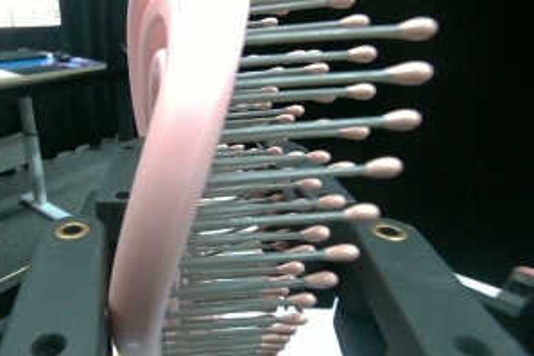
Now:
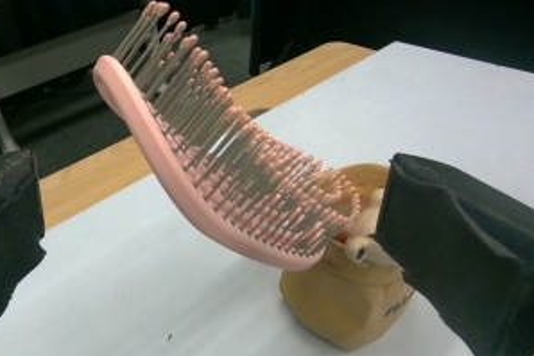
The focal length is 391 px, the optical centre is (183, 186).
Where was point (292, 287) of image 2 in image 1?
out of view
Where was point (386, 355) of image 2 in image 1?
out of view
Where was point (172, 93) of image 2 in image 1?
moved
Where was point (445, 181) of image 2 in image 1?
on the gripper
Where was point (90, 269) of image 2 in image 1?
out of view
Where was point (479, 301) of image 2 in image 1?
on the gripper
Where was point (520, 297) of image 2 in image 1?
on the gripper
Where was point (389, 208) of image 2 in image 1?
on the gripper
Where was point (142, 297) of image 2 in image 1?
out of view
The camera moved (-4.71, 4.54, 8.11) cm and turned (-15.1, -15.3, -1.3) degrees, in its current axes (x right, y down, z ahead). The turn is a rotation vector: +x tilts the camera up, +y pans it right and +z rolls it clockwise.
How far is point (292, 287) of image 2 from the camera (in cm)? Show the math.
Match in image 1: out of view, so can't triangulate
Depth ≈ 23.0 cm
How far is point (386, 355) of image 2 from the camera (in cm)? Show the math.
Match in image 1: out of view, so can't triangulate
Depth ≈ 22.3 cm
